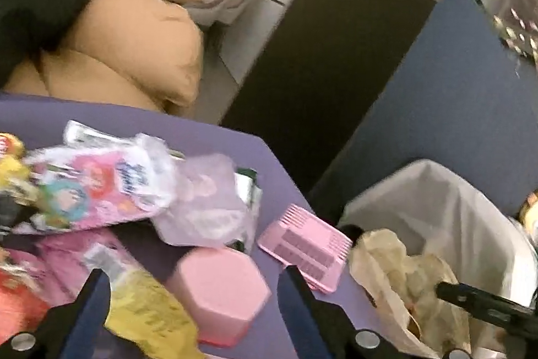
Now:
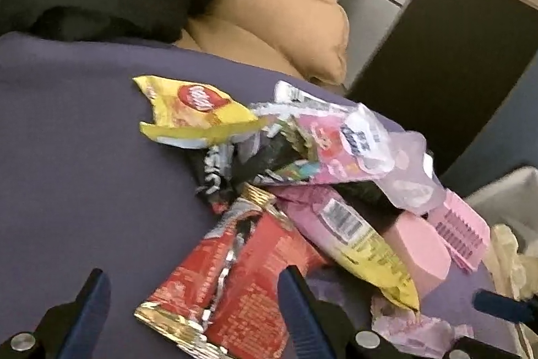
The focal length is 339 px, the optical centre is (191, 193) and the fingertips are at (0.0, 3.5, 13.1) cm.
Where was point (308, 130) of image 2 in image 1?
[81, 172]
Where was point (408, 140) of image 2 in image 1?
[211, 164]
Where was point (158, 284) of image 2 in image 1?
out of view
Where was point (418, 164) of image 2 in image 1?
[226, 188]
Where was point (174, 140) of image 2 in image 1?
out of view
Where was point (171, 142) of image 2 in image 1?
out of view
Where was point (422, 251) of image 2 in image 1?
[215, 290]
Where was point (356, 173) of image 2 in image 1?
[131, 212]
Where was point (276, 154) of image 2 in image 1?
[13, 210]
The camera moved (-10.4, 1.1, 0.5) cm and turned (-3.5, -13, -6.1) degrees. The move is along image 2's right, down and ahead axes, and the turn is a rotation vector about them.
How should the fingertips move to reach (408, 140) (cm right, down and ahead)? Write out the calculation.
Same point in image 1: (211, 164)
Lens distortion: too large to triangulate
Estimated depth: about 23.8 cm
Right of the camera: about 18.1 cm
Down from the camera: about -4.4 cm
Offset = (right, down, depth) - fingertips = (18.1, -4.4, 23.8) - (0.0, 3.5, 13.1) = (18.1, -7.9, 10.7) cm
Is that point where the fingertips would close? no
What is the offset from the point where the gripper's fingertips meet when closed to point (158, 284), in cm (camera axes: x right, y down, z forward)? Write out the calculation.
Same point in image 1: out of view, so can't triangulate
Estimated depth: about 15.9 cm
Right of the camera = (x - centre x) * depth / focal length = (158 - 191) * 15.9 / 339 = -1.5 cm
Down from the camera = (y - centre y) * depth / focal length = (284 - 193) * 15.9 / 339 = 4.3 cm
Offset = (right, down, depth) - fingertips = (-1.5, 4.3, 15.9) - (0.0, 3.5, 13.1) = (-1.5, 0.8, 2.8) cm
Is that point where the fingertips would close? no
